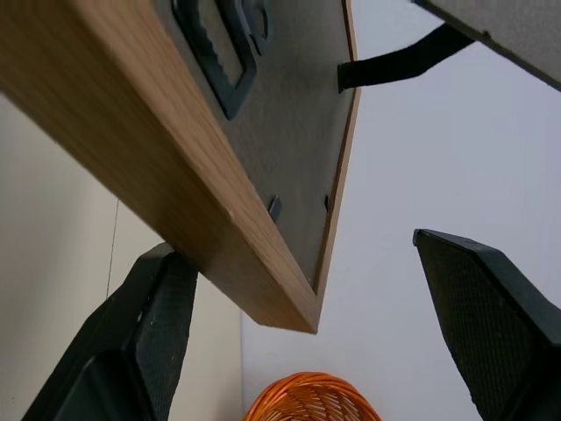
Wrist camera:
Input: Estimate the camera's range to point (274, 36).
Options: 192mm | 399mm | 44mm | 92mm
Output: 92mm
Input: Say which is nearer to the lens: point (175, 224) or point (306, 389).
Options: point (175, 224) | point (306, 389)
Output: point (175, 224)
Input: Which is at less depth: point (149, 93) or point (514, 51)?
Options: point (149, 93) | point (514, 51)
Output: point (149, 93)
Input: Let me know the depth of point (126, 366).
Options: 58mm | 119mm
Output: 58mm
Input: Estimate the camera's range to point (427, 169).
Options: 477mm | 905mm | 251mm
Output: 477mm
Input: Kindly provide the distance between point (306, 389) and point (149, 93).
Options: 433mm | 938mm | 2036mm | 199mm
Output: 433mm
Input: What distance separates point (274, 36) from point (427, 169)?
Options: 922mm | 438mm
Output: 438mm
